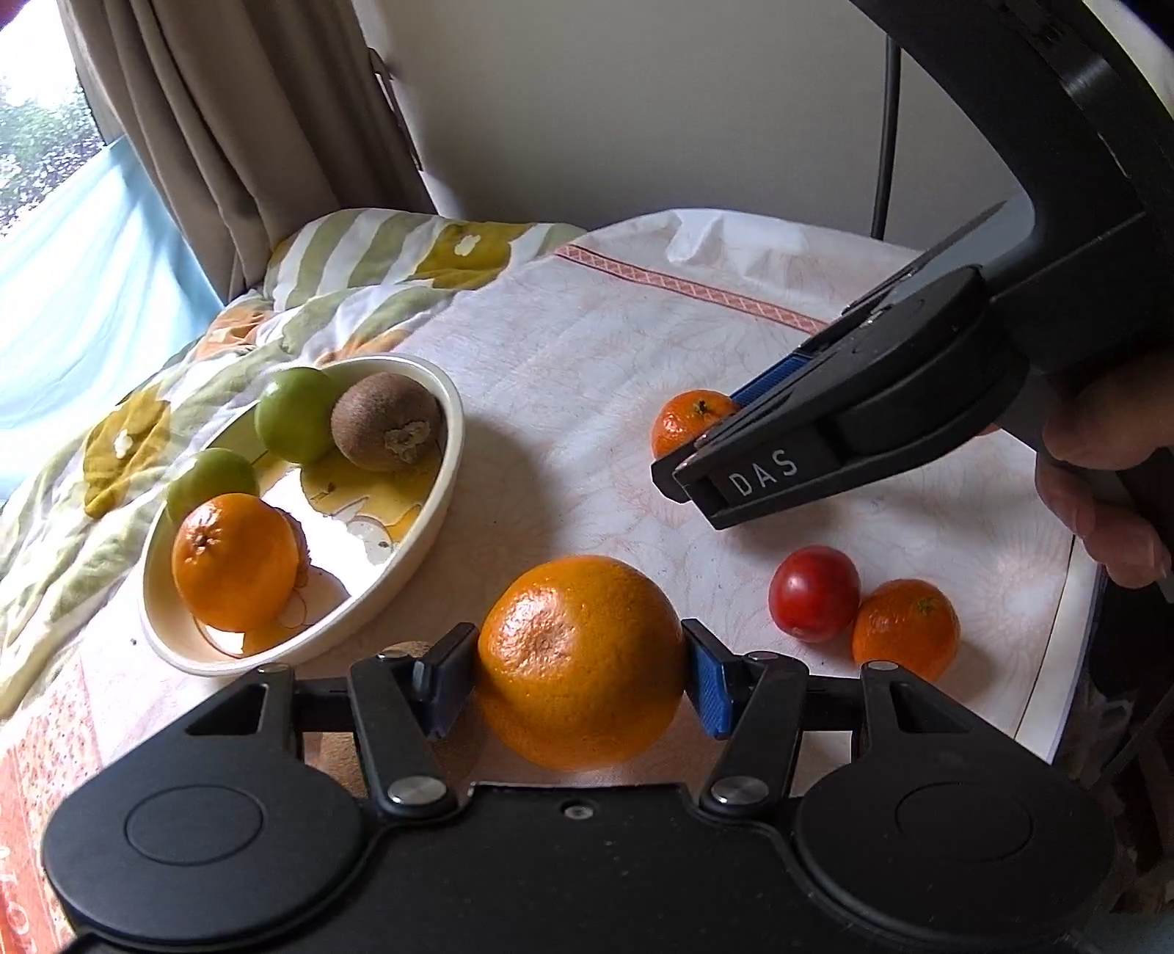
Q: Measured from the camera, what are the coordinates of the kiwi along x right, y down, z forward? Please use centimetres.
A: -8.7, -4.1, 23.6
